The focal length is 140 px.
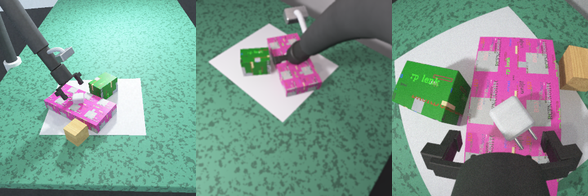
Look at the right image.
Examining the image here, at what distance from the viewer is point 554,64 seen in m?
0.18

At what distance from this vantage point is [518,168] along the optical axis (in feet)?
0.21

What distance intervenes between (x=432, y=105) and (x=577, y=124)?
217 millimetres

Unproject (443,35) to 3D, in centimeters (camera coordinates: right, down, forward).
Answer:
(-10.5, -13.3, 26.7)

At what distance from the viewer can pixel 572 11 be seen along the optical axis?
252mm

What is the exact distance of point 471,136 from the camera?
0.547ft

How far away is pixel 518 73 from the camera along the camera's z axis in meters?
0.18

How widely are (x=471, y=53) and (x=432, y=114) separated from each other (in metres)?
0.14

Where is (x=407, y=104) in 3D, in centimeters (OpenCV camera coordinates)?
(-10.9, 1.2, 15.9)

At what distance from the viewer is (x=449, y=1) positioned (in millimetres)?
304

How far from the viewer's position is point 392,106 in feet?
0.78

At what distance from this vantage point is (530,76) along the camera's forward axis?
7.01 inches

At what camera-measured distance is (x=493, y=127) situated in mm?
167

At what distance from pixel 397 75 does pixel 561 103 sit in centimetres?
33.1

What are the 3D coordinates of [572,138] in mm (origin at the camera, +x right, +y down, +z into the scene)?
(129, 69, 185)
